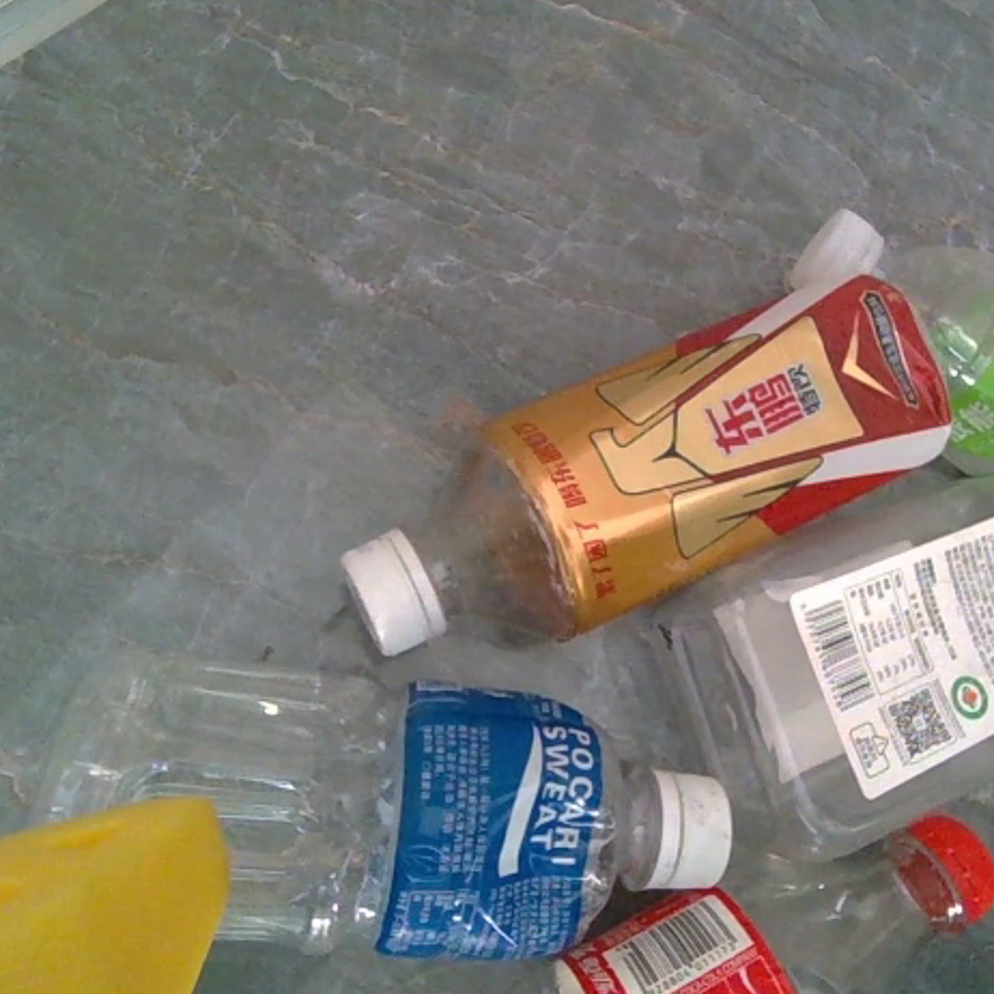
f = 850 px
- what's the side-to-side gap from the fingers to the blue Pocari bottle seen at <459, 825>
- left 3.9 cm
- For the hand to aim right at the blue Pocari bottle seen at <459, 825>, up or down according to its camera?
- down
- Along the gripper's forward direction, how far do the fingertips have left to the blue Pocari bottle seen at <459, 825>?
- 6.9 cm
